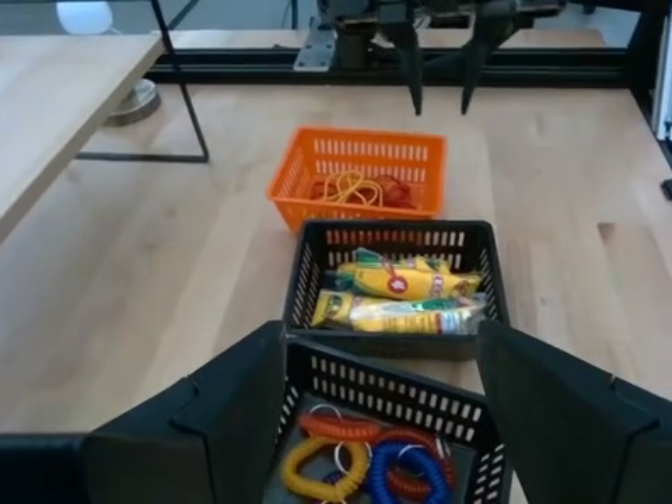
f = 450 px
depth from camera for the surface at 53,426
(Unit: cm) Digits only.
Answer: 33.3
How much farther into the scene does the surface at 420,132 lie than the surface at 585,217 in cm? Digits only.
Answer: 11.3
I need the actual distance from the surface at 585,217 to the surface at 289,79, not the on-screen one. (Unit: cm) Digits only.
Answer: 42.9
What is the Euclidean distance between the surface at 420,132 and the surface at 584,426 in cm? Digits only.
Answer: 51.4
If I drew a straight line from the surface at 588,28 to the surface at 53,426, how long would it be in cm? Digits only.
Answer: 83.5
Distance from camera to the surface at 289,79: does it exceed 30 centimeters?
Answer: yes
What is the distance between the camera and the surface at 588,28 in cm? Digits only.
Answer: 68.5
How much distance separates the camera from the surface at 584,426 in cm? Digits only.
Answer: 6.6
